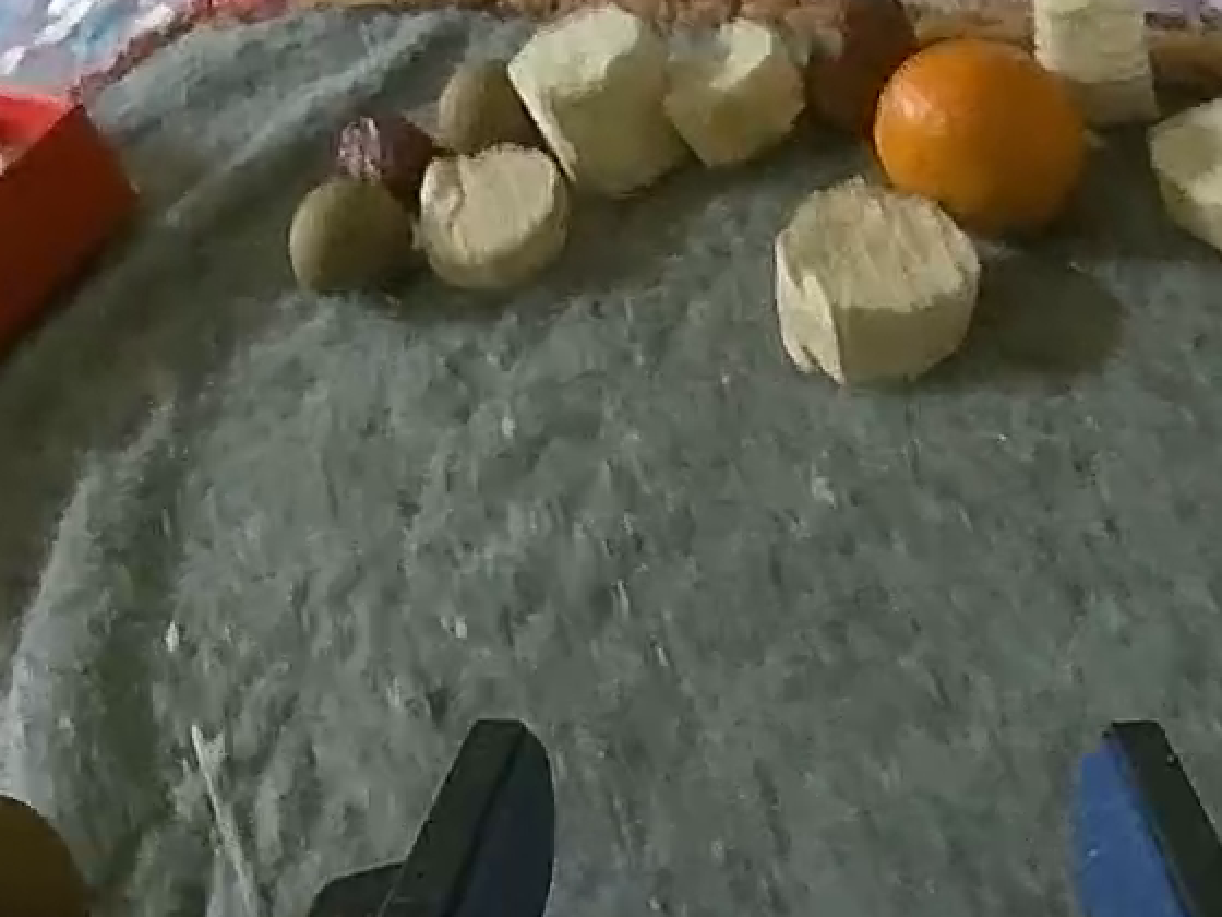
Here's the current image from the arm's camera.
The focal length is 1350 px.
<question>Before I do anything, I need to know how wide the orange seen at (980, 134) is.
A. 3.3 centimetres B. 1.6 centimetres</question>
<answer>A</answer>
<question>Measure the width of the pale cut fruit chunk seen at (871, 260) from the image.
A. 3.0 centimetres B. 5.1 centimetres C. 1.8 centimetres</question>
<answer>A</answer>
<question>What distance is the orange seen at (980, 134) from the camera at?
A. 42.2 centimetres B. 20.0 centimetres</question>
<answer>B</answer>
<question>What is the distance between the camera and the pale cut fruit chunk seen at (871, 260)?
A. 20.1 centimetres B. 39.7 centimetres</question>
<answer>A</answer>
